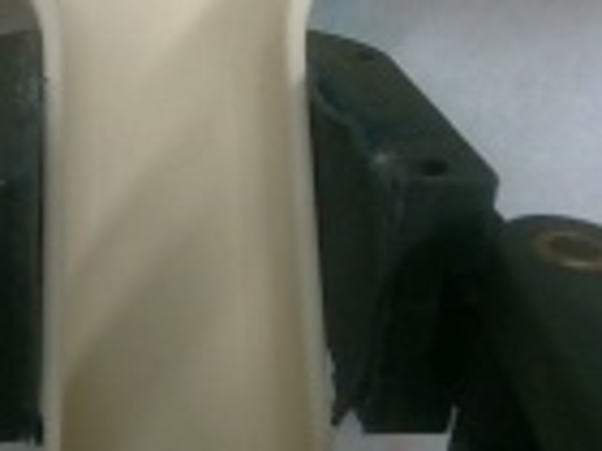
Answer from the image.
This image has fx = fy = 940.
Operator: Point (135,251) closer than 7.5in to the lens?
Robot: Yes
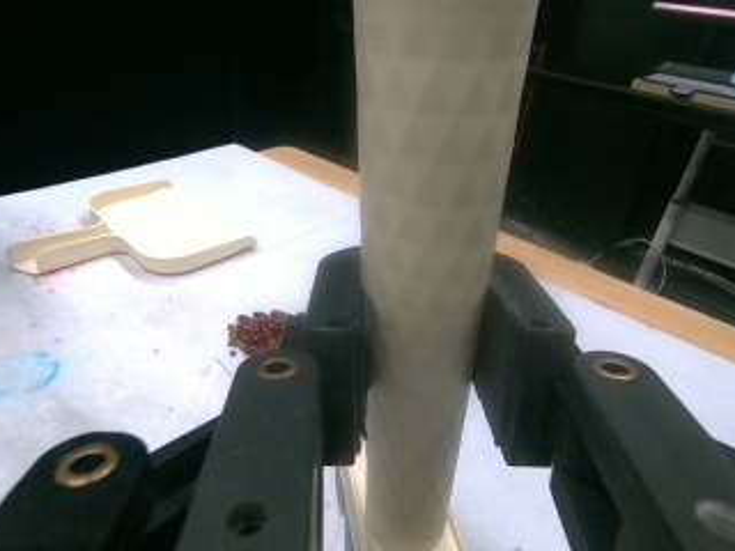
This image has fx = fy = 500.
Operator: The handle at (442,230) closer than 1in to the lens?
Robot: No
